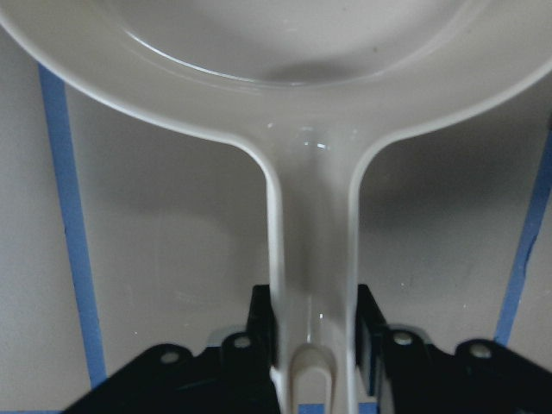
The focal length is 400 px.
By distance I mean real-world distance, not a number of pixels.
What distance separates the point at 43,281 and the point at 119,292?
0.127 ft

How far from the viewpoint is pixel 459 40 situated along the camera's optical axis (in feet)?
0.559

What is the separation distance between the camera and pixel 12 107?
179mm

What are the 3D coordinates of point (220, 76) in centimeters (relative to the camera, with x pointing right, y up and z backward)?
(-2.7, 5.6, -17.5)

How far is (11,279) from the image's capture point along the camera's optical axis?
8.18 inches

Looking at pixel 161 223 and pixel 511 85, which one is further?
pixel 161 223

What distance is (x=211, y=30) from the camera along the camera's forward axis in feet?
0.551

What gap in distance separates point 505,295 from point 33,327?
265 millimetres

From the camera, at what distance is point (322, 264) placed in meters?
0.154

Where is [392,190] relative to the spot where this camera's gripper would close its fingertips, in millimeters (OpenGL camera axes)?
(44, 47, -46)

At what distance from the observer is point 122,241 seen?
0.671 ft

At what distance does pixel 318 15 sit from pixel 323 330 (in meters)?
0.130

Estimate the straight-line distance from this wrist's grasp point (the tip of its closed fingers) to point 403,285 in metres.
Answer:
0.086

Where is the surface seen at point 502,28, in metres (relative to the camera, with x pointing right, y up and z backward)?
(0.087, 0.071, -0.160)

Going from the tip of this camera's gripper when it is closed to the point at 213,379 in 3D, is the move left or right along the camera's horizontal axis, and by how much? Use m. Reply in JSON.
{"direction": "left", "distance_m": 0.029}

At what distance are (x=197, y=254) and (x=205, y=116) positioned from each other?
0.084 m

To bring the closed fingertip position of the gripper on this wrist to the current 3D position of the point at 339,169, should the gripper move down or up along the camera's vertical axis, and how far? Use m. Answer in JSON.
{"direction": "up", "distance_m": 0.052}

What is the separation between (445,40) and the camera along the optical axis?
0.571 feet

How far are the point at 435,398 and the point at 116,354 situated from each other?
0.200m

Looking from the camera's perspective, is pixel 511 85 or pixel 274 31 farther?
pixel 274 31

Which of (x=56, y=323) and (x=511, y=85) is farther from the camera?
(x=56, y=323)

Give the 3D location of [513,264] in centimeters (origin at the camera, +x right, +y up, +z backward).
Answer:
(12.9, -3.2, -22.4)

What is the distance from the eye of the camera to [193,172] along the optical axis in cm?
19.5

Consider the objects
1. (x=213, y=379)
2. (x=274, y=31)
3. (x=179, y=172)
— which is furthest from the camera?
(x=179, y=172)

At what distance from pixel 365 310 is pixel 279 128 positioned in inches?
2.97

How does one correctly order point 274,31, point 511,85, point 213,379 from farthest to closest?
1. point 274,31
2. point 511,85
3. point 213,379

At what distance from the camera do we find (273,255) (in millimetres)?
145
